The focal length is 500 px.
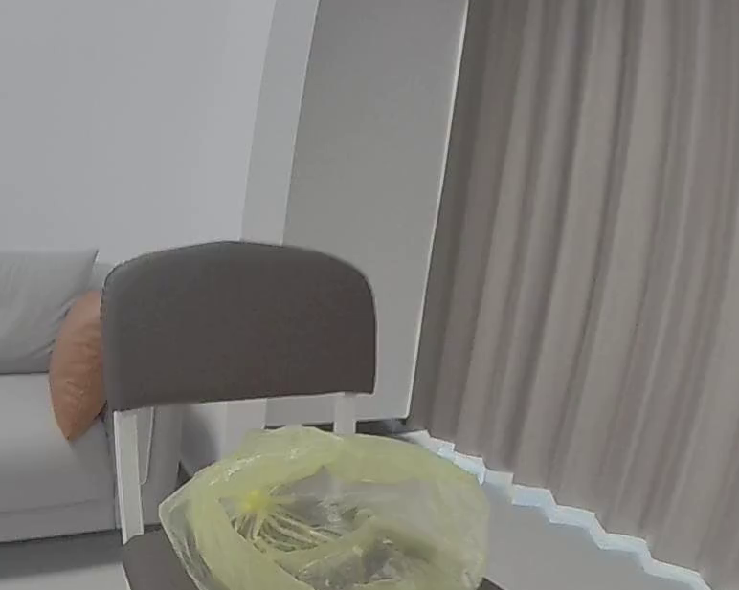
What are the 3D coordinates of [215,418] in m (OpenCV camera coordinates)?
(-0.425, 0.325, 1.305)

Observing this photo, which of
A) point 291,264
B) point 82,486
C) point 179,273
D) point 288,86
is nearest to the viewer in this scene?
point 179,273

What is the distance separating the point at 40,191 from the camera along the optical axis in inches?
61.36

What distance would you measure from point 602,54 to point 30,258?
2.137 metres

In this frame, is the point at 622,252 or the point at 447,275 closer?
the point at 622,252

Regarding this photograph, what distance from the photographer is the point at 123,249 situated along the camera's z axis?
171.8cm

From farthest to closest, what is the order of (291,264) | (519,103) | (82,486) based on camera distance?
(519,103)
(82,486)
(291,264)

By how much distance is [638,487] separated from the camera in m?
1.496

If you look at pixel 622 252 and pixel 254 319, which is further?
pixel 622 252

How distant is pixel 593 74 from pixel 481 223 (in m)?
0.792

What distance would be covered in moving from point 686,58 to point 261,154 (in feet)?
4.941

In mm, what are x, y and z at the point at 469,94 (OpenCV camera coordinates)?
(479, -1007, 2451)

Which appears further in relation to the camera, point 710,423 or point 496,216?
point 496,216

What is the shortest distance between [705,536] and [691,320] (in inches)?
28.31

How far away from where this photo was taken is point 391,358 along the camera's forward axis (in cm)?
239.4

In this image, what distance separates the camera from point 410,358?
249.8cm

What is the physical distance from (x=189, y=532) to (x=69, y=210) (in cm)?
160.5

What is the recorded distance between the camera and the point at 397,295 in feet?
7.972

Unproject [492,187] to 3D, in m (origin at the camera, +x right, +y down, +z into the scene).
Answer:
(0.549, -0.497, 2.267)

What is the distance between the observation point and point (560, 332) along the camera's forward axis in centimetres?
185.5

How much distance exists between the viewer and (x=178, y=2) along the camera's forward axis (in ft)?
5.695

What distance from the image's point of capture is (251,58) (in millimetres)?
1282

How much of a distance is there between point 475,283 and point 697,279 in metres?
0.993
